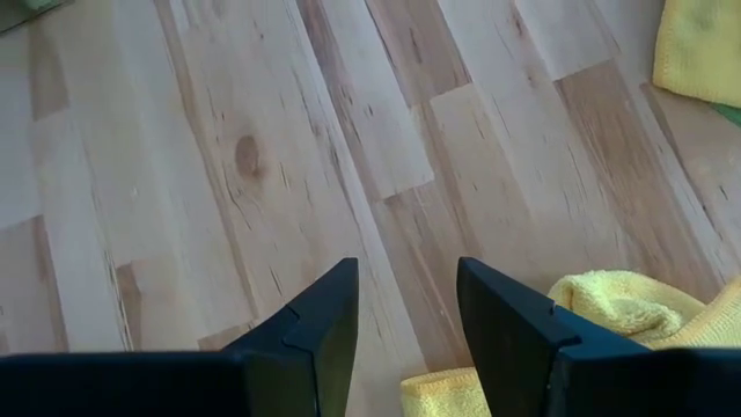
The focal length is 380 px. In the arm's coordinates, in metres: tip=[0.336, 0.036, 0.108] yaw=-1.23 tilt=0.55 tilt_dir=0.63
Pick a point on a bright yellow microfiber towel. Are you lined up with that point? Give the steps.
Bright yellow microfiber towel: at (623, 300)
Spot straight below the gripper: (429, 272)
Offset right in the picture ≈ 0.096 m
Offset up in the picture ≈ -0.014 m
Picture right, in the arm's axes = (cos(yaw), sin(yaw)) = (cos(-1.23), sin(-1.23)) = (0.334, -0.942)
Picture up, in the arm's axes = (-sin(yaw), cos(yaw)) = (0.942, 0.334)
Move = offset right × picture right + offset up × picture up = 0.096 × (0.334, -0.942) + (-0.014) × (0.942, 0.334) = (0.019, -0.095) m
Goal = tip + move = (0.336, 0.036) + (0.019, -0.095) = (0.355, -0.059) m
Length of the move = √(0.019² + (-0.095)²) = 0.097 m
Lined up (within 0.02 m)? 0.097 ≥ 0.02, so no
